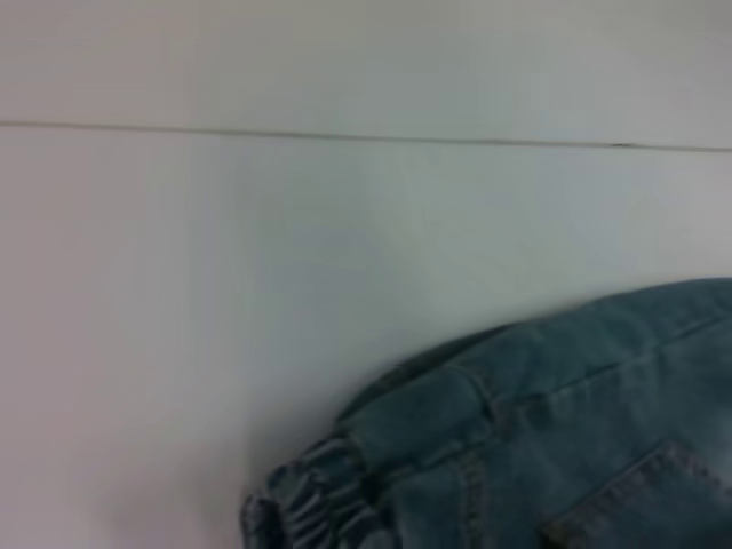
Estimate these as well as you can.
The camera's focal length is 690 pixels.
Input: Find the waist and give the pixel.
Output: (310, 503)
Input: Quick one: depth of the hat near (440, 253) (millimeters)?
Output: no hat in this image
